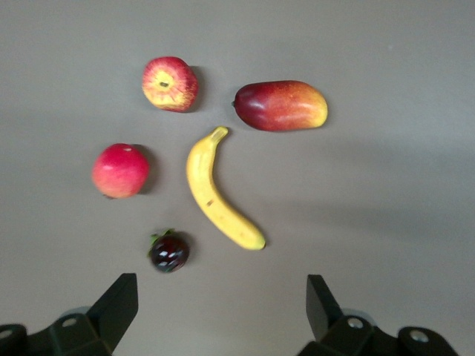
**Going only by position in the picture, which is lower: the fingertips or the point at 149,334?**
The point at 149,334

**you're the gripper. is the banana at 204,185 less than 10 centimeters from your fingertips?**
Nope

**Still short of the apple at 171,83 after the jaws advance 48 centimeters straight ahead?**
Nope

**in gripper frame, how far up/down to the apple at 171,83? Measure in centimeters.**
Up: 16.8 centimeters

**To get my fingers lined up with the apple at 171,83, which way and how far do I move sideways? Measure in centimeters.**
Left: 7.8 centimeters

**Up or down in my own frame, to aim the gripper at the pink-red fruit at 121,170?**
Up

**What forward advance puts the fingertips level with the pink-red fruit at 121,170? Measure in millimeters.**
240 millimeters

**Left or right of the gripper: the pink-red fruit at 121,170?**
Left

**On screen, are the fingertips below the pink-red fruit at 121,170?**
Yep

